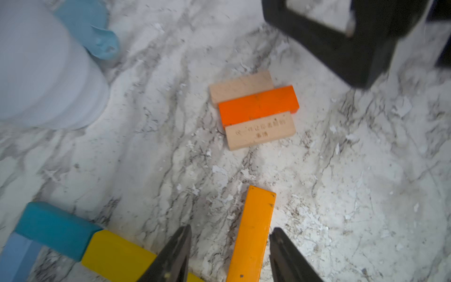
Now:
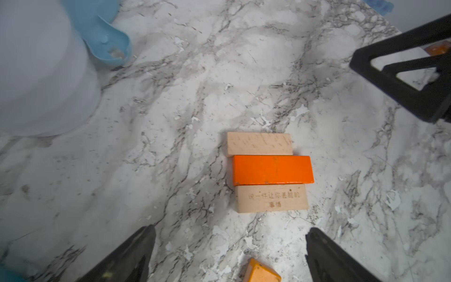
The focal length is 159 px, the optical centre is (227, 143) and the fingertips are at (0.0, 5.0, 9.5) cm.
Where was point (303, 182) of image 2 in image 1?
[288, 110]
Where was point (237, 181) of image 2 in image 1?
[224, 123]
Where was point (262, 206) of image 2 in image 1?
[249, 138]
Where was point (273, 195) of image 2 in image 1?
[258, 127]
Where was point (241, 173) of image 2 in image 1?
[226, 116]
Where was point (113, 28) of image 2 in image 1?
[103, 30]
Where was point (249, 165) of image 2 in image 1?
[232, 108]
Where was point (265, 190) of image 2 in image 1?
[250, 125]
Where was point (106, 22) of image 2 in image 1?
[97, 28]
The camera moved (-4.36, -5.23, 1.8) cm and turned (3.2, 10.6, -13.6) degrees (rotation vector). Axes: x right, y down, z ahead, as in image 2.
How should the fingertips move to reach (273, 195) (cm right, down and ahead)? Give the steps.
Same point in image 1: (258, 127)
Lens distortion: small, but non-square pixels can throw off triangulation
Depth by eye ~ 16.5 cm
Right of the camera ~ 4.7 cm
Down from the camera ~ 5.1 cm
Offset = (right, down, depth) - fingertips = (4.7, 5.1, 16.5) - (0.0, 5.0, 9.5) = (4.7, 0.1, 7.0) cm
Between the fingers? no
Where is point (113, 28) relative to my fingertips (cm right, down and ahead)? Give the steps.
Same point in image 1: (103, 30)
Lens distortion: small
Without the rotation = (103, 30) rotated by (-3.2, -10.6, 13.6) degrees = (91, -6)
Disparity in y = -6 - 28 = -34 px
Pixels from centre = -6 - 143 = -149 px
Depth = (focal length * move down - pixels from centre * move ahead) / disparity = (159 * (-5.23) - (-149) * 1.8) / (-34) = (-831.57 - (-268.2)) / (-34) = -563.37 / (-34) = 16.6 cm
Right of the camera ~ -12.0 cm
Down from the camera ~ -11.3 cm
Offset = (right, down, depth) - fingertips = (-12.0, -11.3, 16.6) - (0.0, 5.0, 9.5) = (-12.0, -16.3, 7.1) cm
Between the fingers? no
